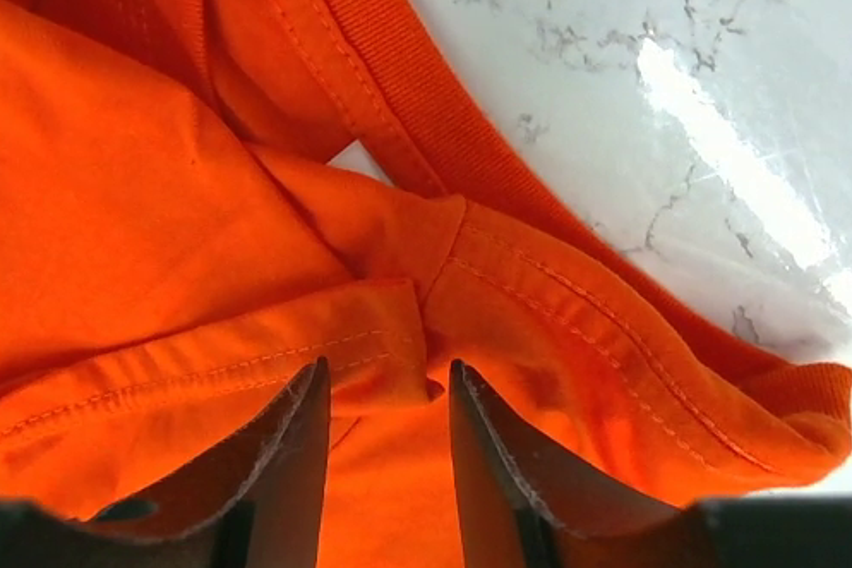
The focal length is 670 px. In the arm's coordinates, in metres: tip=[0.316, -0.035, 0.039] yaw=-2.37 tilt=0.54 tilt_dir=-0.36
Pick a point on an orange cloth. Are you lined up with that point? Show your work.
Orange cloth: at (115, 69)
Going straight down, the gripper lands at: (393, 369)
Offset right in the picture: about -0.061 m
Offset up in the picture: about 0.065 m
Picture right, in the arm's axes = (cos(yaw), sin(yaw)) = (cos(-2.37), sin(-2.37)) = (-0.717, -0.697)
Picture up, in the arm's axes = (-sin(yaw), cos(yaw)) = (0.697, -0.717)
Move = offset right * picture right + offset up * picture up = -0.061 * (-0.717, -0.697) + 0.065 * (0.697, -0.717) = (0.089, -0.004) m
Goal = tip + move = (0.316, -0.035) + (0.089, -0.004) = (0.405, -0.039) m
Length of the move = sqrt(0.089^2 + (-0.004)^2) = 0.089 m
Lined up (within 0.02 m)? 0.089 >= 0.02, so no
